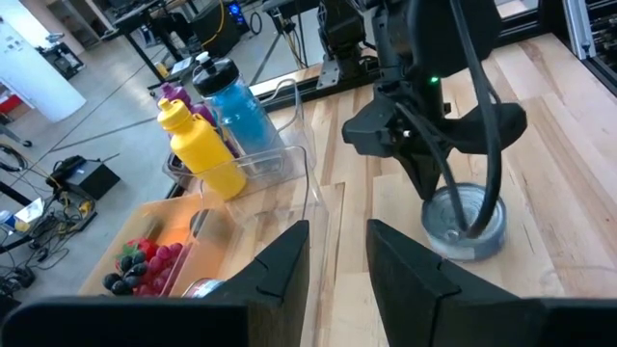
[request] Give the sideways, vertical and forward/back distances from the fingertips to the tin can at [198, 287].
A) right: 5 inches / down: 7 inches / forward: 7 inches B) left: 5 inches / down: 7 inches / forward: 7 inches C) left: 5 inches / up: 7 inches / forward: 7 inches D) right: 5 inches / up: 7 inches / forward: 7 inches
[reply] B)
